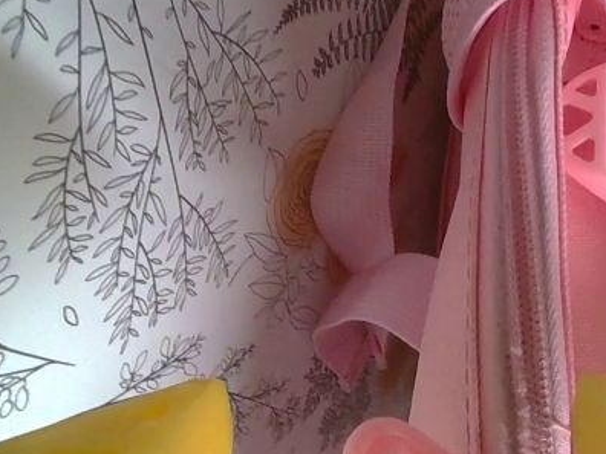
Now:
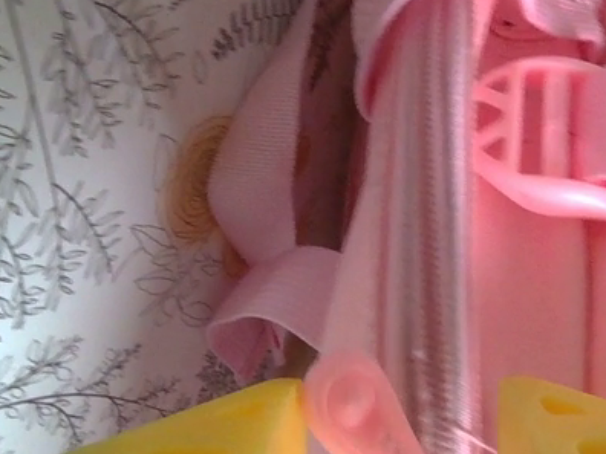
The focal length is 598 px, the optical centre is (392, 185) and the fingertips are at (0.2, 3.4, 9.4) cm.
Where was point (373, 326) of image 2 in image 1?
[471, 326]
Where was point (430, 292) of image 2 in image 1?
[525, 292]
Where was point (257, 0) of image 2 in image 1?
[352, 19]
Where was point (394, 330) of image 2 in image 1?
[490, 329]
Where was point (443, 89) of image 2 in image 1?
[530, 95]
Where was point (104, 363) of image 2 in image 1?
[224, 360]
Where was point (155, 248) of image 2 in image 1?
[266, 255]
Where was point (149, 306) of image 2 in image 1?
[261, 309]
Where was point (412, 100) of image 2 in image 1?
[501, 107]
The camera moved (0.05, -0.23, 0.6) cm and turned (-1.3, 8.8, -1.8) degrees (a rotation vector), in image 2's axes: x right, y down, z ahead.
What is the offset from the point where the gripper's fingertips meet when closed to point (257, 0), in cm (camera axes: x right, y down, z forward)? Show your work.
Same point in image 1: (352, 19)
Lens distortion: small
Corrected for the turn = (352, 19) rotated by (1.3, -8.8, 1.8) degrees = (263, -2)
Shift in x = 263 - 257 = 6 px, too small to triangulate
Estimated depth: about 17.4 cm
Right of the camera = (x - centre x) * depth / focal length = (257 - 392) * 17.4 / 598 = -3.9 cm
Down from the camera = (y - centre y) * depth / focal length = (0 - 185) * 17.4 / 598 = -5.4 cm
From the fingertips = (right, down, depth) - fingertips = (-3.9, -5.4, 17.4) - (0.2, 3.4, 9.4) = (-4.1, -8.8, 8.0) cm
Would the fingertips close on that exact spot? no
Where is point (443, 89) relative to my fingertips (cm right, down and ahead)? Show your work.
Same point in image 1: (530, 95)
Lens distortion: small
Corrected for the turn = (530, 95) rotated by (1.3, -8.8, 1.8) degrees = (439, 86)
Shift in x = 439 - 443 = -4 px, too small to triangulate
Estimated depth: about 11.5 cm
Right of the camera = (x - centre x) * depth / focal length = (443 - 392) * 11.5 / 598 = 1.0 cm
Down from the camera = (y - centre y) * depth / focal length = (89 - 185) * 11.5 / 598 = -1.8 cm
From the fingertips = (right, down, depth) - fingertips = (1.0, -1.8, 11.5) - (0.2, 3.4, 9.4) = (0.8, -5.2, 2.1) cm
Would the fingertips close on that exact spot? no
